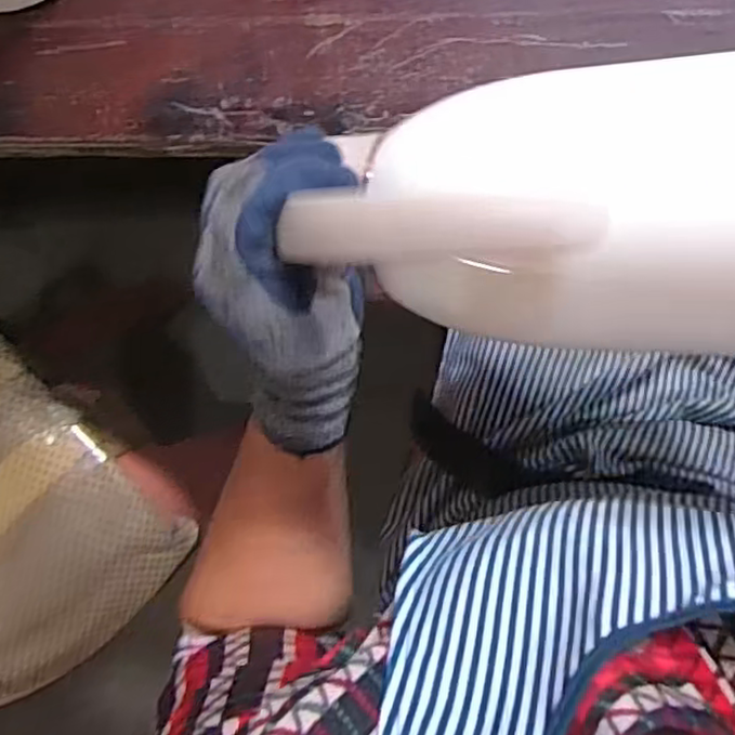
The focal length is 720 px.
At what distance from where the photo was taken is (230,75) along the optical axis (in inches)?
18.14

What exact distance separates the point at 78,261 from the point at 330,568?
84.4 centimetres

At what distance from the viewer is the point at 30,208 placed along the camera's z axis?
1.059 m

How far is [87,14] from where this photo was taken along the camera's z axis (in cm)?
46.6

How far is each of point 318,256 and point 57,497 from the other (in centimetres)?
51.6

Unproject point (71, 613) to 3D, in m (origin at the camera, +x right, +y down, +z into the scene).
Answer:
(-0.263, 0.212, 0.742)

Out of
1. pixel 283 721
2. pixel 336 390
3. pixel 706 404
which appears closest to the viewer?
pixel 283 721

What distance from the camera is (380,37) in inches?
17.53

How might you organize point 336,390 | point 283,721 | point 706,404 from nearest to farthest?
point 283,721 < point 336,390 < point 706,404

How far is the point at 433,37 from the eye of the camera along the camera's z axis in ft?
1.439

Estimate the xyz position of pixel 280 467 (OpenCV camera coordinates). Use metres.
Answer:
(-0.043, 0.048, 0.400)

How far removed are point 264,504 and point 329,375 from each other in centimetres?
9.4

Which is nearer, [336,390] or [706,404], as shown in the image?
[336,390]

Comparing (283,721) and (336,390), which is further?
(336,390)

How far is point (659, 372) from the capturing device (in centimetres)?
51.0

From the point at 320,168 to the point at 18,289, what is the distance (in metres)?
0.889

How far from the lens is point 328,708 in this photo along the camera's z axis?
0.886ft

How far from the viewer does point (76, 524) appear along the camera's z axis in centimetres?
73.1

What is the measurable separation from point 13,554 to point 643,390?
23.02 inches

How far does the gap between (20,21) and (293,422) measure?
33.3cm

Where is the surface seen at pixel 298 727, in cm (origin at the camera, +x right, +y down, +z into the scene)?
(-2.0, 11.3, 26.3)

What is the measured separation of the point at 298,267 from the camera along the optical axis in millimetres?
314
